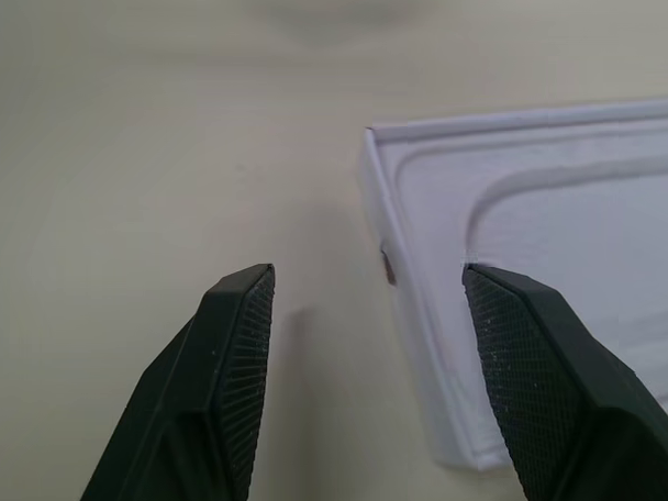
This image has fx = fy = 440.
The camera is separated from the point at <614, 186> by 13.9 cm.
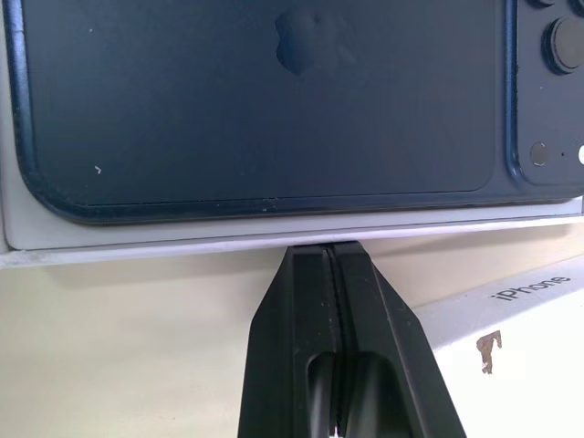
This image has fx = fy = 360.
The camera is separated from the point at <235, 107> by 7.7 cm.
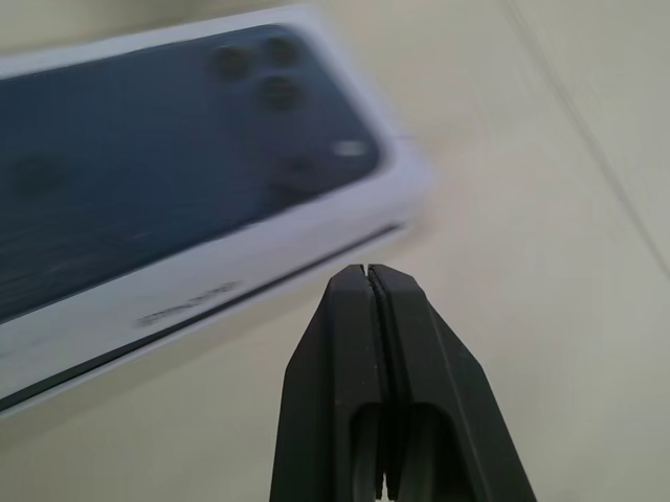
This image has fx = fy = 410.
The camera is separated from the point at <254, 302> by 14.1 cm.
